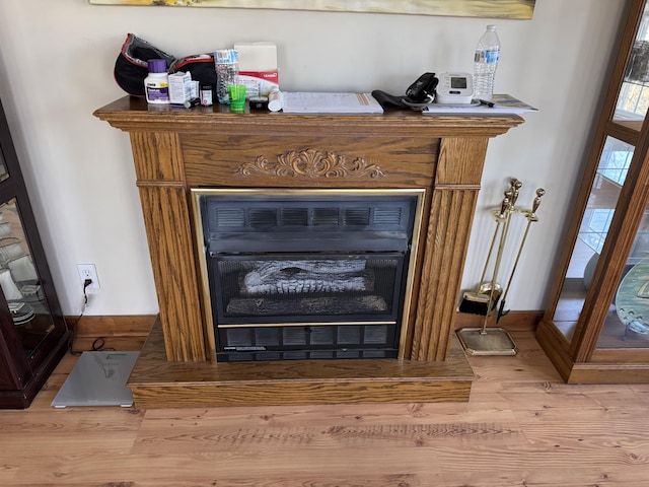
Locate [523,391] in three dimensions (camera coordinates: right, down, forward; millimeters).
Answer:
(749, 554, 1802)

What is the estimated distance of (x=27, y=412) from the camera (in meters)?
1.65

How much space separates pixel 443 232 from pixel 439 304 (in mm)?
277

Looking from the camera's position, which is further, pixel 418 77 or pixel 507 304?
pixel 507 304

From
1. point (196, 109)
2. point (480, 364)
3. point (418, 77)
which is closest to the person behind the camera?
point (196, 109)

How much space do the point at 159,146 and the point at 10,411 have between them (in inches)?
43.0

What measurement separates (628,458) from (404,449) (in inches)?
28.6

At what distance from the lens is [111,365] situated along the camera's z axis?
1.83 meters

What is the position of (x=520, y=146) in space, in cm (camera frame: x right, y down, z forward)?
(72, -35, 175)

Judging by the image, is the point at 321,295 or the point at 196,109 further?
the point at 321,295

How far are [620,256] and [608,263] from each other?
0.13 ft

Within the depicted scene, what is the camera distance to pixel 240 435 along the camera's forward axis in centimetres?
159

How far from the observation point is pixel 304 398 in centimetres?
171

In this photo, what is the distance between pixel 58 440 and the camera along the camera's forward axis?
61.3 inches

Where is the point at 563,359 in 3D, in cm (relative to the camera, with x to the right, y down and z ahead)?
(93, 45, 186)

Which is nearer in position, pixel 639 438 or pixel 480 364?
pixel 639 438

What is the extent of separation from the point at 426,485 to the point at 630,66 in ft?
4.85

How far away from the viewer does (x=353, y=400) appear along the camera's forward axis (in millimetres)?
1720

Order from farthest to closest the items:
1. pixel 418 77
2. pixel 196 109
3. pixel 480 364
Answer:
pixel 480 364, pixel 418 77, pixel 196 109

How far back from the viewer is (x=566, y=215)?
1891 mm

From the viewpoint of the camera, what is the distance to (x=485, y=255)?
1953mm

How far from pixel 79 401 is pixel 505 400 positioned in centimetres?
152

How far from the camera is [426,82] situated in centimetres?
141
